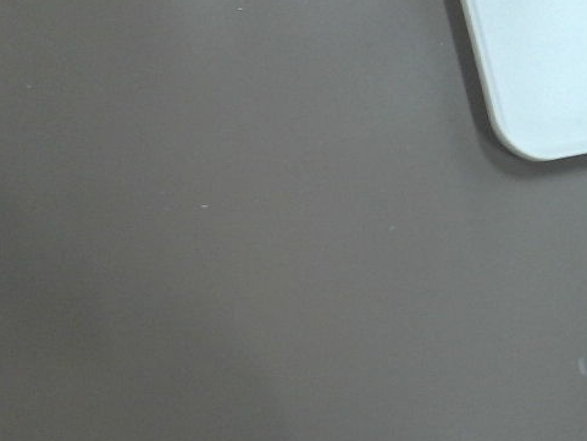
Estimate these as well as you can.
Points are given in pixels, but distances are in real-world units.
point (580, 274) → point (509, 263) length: 0.051 m
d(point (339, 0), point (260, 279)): 0.186 m
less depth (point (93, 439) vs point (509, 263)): point (93, 439)
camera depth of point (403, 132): 0.358 m
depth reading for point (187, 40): 0.346 m
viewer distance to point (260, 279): 0.325 m
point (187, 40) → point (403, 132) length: 0.142 m
